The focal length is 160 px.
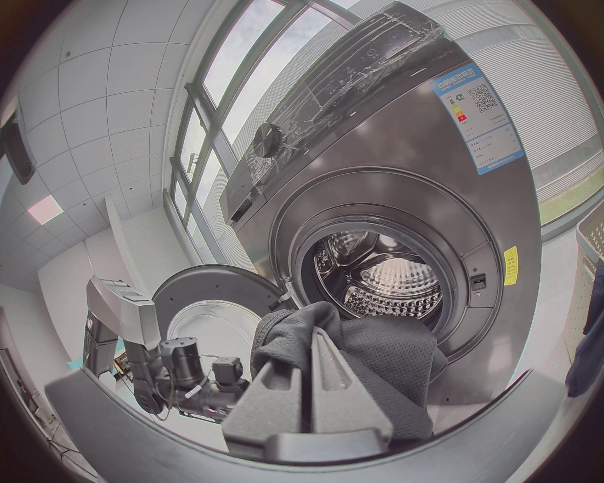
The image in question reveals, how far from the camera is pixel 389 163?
0.17 metres

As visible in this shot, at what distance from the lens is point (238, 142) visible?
4.454 feet

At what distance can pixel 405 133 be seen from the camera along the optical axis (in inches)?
5.47

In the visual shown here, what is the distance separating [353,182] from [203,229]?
291.1 cm

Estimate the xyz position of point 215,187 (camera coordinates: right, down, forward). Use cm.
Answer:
(-111.5, -69.7, 189.8)

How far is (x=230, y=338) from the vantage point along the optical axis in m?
0.31

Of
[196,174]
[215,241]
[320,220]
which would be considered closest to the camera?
[320,220]

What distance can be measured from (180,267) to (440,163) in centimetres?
405.1

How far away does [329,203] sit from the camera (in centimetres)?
24.9

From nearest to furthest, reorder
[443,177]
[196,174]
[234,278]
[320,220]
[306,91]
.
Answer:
[443,177] < [306,91] < [320,220] < [234,278] < [196,174]

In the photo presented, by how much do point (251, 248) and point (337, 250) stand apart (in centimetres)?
35.1

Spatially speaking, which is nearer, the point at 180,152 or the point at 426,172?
the point at 426,172

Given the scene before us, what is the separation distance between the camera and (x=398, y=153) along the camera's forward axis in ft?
0.51

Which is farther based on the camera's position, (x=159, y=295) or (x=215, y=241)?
(x=215, y=241)

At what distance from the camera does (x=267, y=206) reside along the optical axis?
32.1 cm

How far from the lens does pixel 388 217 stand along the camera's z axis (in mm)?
201

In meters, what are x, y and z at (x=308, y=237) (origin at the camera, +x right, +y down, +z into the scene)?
(0.011, -0.008, 0.299)

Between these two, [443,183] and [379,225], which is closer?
[443,183]

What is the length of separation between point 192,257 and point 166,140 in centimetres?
232.4

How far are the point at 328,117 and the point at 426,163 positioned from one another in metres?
0.13

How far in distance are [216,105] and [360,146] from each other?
2017 mm

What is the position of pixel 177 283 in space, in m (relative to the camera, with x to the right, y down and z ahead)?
(-0.305, 0.102, 0.333)

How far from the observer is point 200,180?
2083mm
